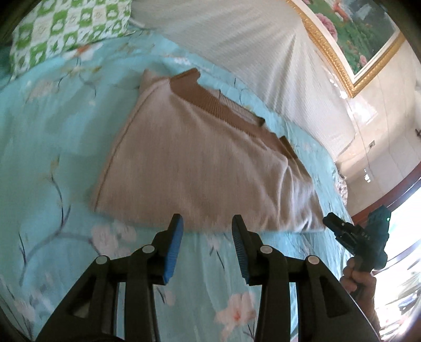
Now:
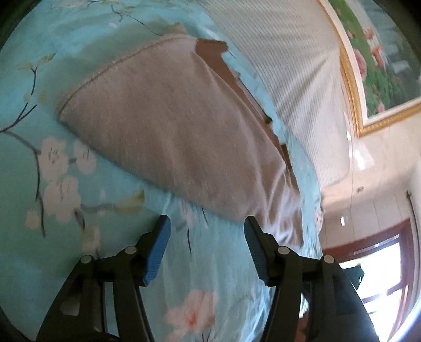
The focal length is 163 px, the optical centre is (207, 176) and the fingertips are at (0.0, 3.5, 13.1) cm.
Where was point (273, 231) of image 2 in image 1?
[288, 228]
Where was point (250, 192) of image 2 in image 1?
[258, 207]
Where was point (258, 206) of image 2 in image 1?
[268, 214]
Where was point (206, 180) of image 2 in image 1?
[219, 213]
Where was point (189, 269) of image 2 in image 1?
[225, 280]
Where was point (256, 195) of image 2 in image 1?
[263, 207]
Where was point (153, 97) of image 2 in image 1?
[157, 165]
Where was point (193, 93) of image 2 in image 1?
[186, 143]
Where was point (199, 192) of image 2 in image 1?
[216, 222]
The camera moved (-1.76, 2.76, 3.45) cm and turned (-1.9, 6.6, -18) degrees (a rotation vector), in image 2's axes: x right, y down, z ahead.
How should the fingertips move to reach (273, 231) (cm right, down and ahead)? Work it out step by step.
Match in image 1: (288, 228)
Lens distortion: too large to triangulate
Depth by eye ≈ 22.7 cm
Right of the camera ≈ 10.2 cm
Down from the camera ≈ 8.5 cm
Offset = (right, down, depth) − fingertips = (10.2, 8.5, 22.7) − (0.0, 3.5, 13.1) = (10.2, 5.0, 9.6) cm
Would closing now pinch that exact spot? no
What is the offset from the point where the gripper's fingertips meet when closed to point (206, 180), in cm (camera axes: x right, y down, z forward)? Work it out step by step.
Match in image 1: (219, 213)
Lens distortion: small
Without the rotation = (219, 213) rotated by (1.9, -6.6, 18) degrees = (189, 206)
Parallax in y = 206 − 180 = 26 px
Pixels from centre = 206 − 176 = 30 px
Depth = (focal length × move down − pixels from centre × move ahead) / parallax = (163 × 2.76 − 30 × 3.45) / 26 = (449.88 − 103.5) / 26 = 346.38 / 26 = 13.3 cm
Right of the camera = (x − centre x) × depth / focal length = (206 − 207) × 13.3 / 163 = -0.1 cm
Down from the camera = (y − centre y) × depth / focal length = (180 − 176) × 13.3 / 163 = 0.3 cm
Offset = (right, down, depth) − fingertips = (-0.1, 0.3, 13.3) − (0.0, 3.5, 13.1) = (-0.1, -3.2, 0.2) cm
Would closing now pinch that exact spot? no
